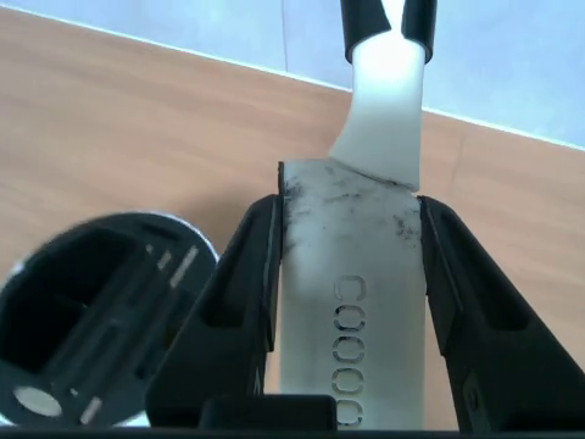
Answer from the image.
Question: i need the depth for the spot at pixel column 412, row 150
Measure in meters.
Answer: 0.13 meters

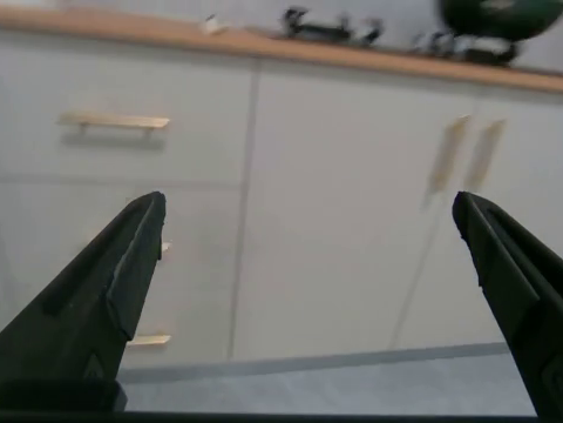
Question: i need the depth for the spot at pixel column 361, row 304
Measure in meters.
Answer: 0.92 meters

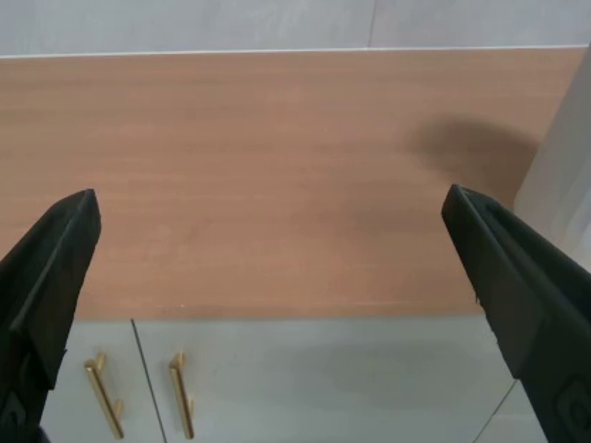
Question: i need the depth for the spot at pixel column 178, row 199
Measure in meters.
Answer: 0.49 meters

